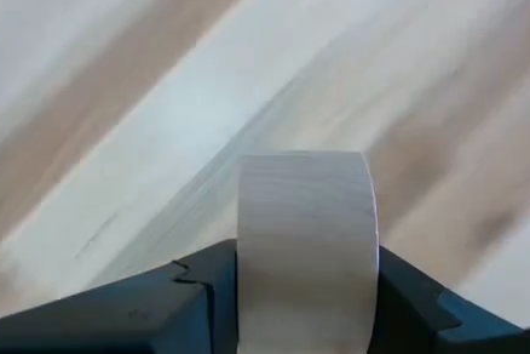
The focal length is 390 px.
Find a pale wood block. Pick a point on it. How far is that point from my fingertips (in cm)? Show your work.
Where the fingertips would meet: pixel (293, 260), depth ≈ 11.0 cm
Pale wood block: pixel (305, 255), depth ≈ 8.5 cm
Forward = object depth - fingertip depth = 8.5 - 11.0 = -2.5 cm
Right of the fingertips ≈ 0.0 cm
Down from the fingertips ≈ -0.5 cm
Total distance = sqrt(forward^2 + right^2 + down^2) = sqrt((-2.5)^2 + 0.0^2 + (-0.5)^2) = 2.5 cm
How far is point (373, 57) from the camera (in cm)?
18.5
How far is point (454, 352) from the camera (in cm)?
5.6
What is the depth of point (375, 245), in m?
0.09
